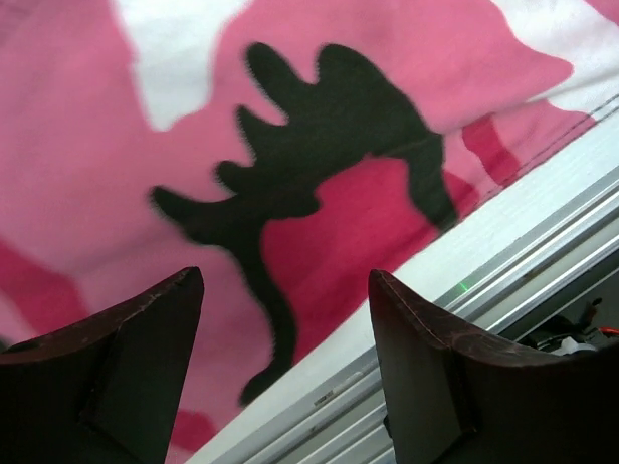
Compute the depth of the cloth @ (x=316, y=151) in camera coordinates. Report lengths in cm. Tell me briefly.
Looks like 15.3 cm.
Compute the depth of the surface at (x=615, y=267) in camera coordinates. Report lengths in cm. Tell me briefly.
Looks like 23.2 cm.
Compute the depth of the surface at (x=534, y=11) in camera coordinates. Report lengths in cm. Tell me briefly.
Looks like 14.7 cm.
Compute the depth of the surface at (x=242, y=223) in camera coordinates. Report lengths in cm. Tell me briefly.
Looks like 16.3 cm.
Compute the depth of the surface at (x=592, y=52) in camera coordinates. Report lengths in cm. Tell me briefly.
Looks like 16.3 cm.
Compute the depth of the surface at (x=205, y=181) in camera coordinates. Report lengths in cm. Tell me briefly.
Looks like 15.0 cm.
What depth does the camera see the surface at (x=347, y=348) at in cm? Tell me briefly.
It's about 21.5 cm away.
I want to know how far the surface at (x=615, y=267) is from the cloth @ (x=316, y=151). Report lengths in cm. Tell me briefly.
Just about 19.9 cm.
